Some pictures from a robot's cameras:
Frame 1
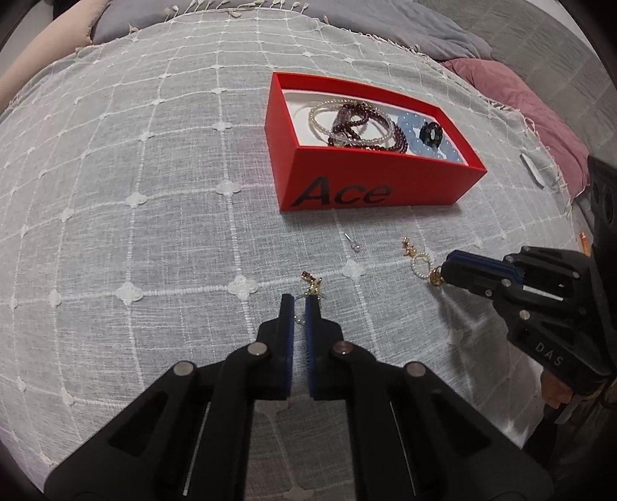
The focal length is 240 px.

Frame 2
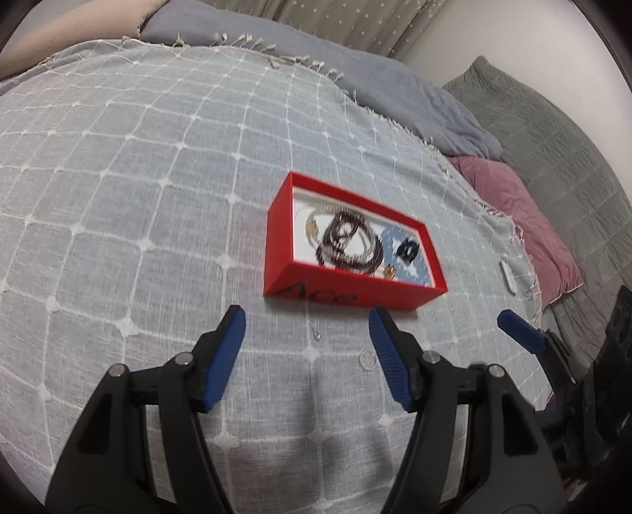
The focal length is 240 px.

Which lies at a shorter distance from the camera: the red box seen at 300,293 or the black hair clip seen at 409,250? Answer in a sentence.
The red box is nearer the lens.
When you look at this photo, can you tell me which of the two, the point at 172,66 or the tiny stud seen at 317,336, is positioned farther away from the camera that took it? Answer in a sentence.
The point at 172,66 lies farther out.
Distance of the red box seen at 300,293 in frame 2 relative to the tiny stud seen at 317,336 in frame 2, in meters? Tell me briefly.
~0.041 meters
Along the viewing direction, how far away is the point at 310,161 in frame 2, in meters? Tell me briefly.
0.321 meters from the camera.
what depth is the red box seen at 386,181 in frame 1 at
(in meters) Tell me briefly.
About 0.147 meters.
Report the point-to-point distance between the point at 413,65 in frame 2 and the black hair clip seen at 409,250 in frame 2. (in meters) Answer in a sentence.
It's about 2.275 meters.
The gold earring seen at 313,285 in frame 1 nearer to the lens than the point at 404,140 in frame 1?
Yes
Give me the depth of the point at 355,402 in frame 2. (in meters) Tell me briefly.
Looks like 0.175 meters.
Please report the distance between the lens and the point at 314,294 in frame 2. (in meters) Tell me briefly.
About 0.196 meters from the camera.
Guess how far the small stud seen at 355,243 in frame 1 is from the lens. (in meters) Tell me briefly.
Maybe 0.161 meters.
